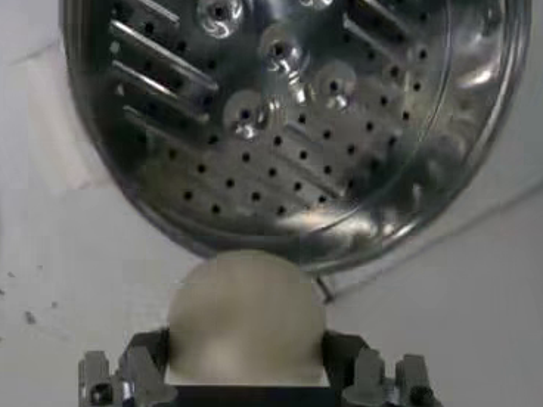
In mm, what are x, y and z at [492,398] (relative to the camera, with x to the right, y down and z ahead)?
(234, 209, 530)

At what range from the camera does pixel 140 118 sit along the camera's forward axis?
338 mm

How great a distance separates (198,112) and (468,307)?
1.267ft

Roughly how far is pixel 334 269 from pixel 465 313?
11.35 inches

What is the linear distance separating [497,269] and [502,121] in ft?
0.950

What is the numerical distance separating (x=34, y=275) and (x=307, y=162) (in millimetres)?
313

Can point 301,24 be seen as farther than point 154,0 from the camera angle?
Yes

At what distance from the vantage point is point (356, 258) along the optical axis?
334 mm

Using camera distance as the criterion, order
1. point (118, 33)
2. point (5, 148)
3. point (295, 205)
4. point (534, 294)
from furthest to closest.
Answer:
1. point (534, 294)
2. point (5, 148)
3. point (295, 205)
4. point (118, 33)

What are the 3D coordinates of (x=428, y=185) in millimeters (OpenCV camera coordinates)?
(109, -12, 354)

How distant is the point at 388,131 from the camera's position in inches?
15.56

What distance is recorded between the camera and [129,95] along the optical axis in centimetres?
33.1

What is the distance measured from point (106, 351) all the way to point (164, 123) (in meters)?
0.311

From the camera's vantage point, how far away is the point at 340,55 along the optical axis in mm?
369

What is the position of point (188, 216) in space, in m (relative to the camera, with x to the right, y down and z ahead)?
(-0.065, 0.010, 0.366)

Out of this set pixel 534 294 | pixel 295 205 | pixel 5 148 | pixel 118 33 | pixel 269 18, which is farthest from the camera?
pixel 534 294

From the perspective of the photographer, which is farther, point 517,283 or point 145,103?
point 517,283

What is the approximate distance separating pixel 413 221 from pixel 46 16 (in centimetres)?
36.4

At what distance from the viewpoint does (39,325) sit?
19.52 inches

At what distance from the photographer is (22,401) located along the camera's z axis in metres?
0.511

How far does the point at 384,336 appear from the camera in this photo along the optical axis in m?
0.566

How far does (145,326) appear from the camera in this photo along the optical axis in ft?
1.751

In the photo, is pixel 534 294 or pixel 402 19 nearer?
pixel 402 19
